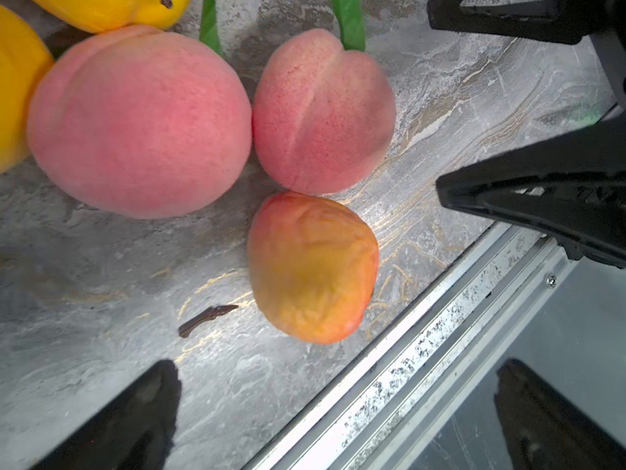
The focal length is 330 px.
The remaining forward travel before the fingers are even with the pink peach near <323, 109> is 8.2 cm.
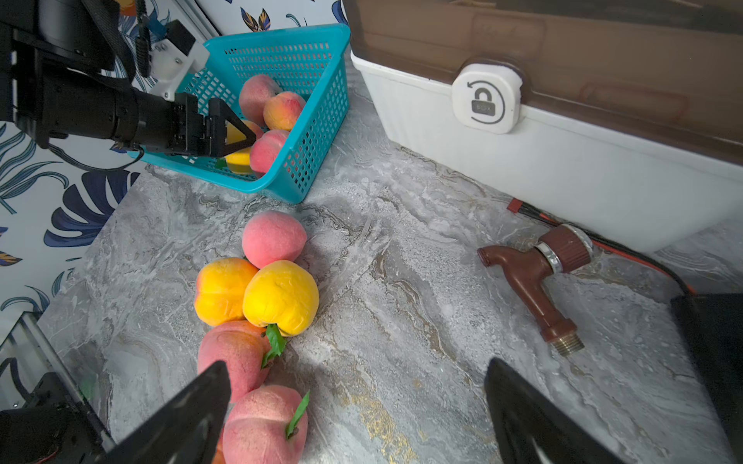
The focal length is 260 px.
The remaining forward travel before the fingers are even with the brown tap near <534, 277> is 13.4 cm.
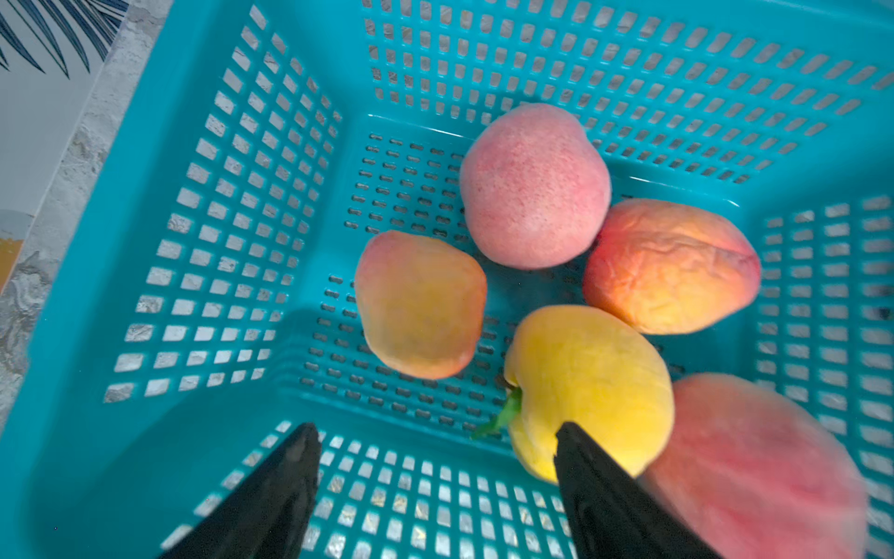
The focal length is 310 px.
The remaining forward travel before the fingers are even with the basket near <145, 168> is 5.2 cm.
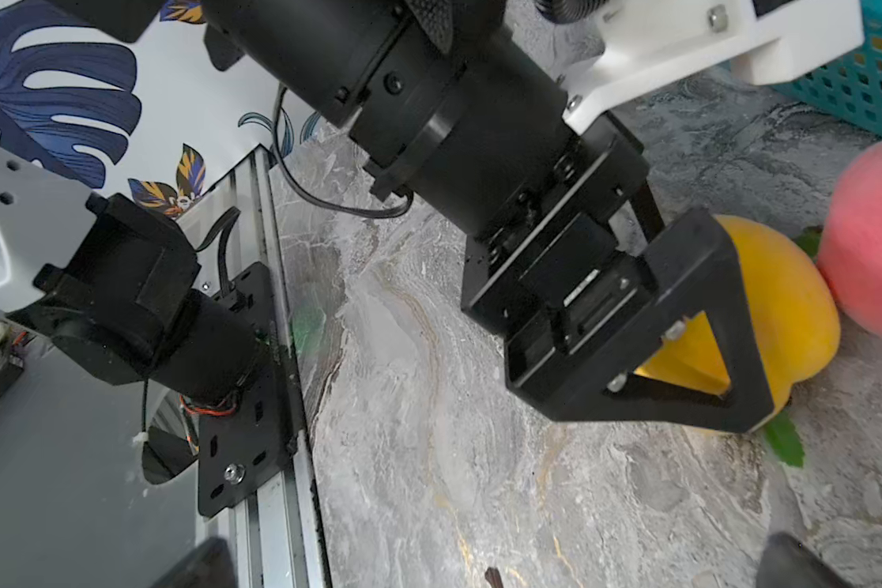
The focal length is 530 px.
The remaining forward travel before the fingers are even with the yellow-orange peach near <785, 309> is 10.1 cm.
